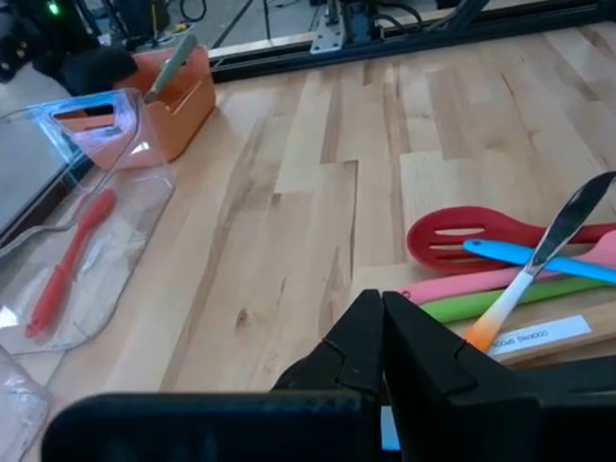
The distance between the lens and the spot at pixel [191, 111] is 0.57m.
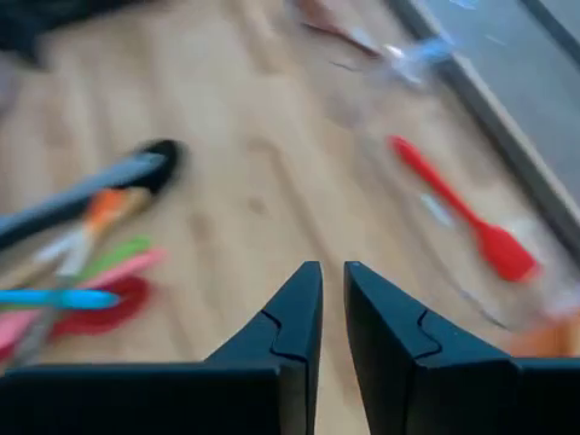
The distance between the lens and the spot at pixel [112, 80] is 0.52m.
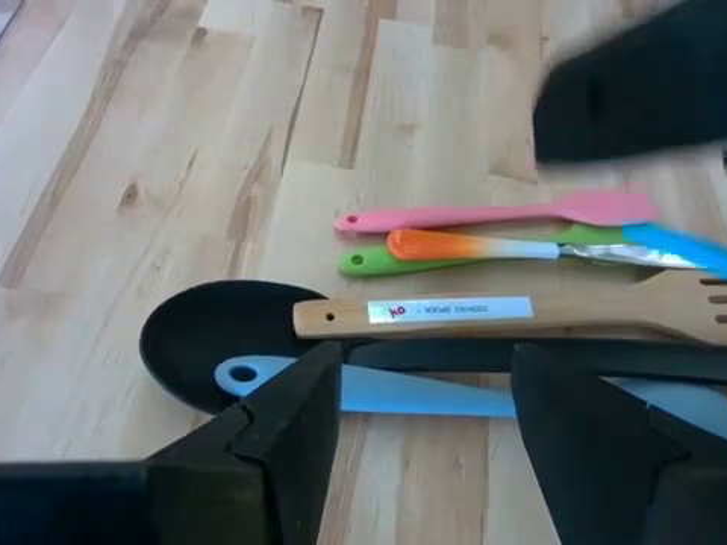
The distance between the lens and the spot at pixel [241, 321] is 0.25m.
